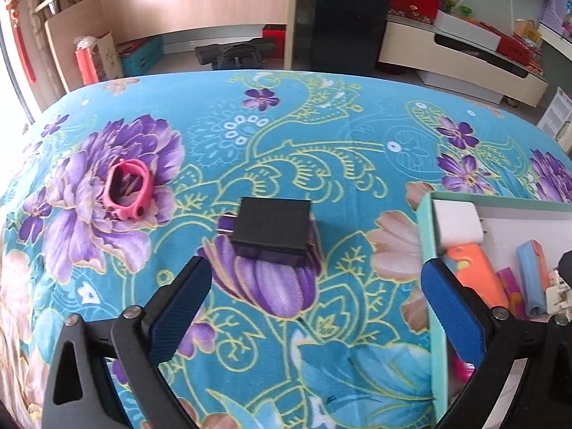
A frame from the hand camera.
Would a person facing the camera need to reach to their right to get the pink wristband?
yes
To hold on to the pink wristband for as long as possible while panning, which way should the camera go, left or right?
left
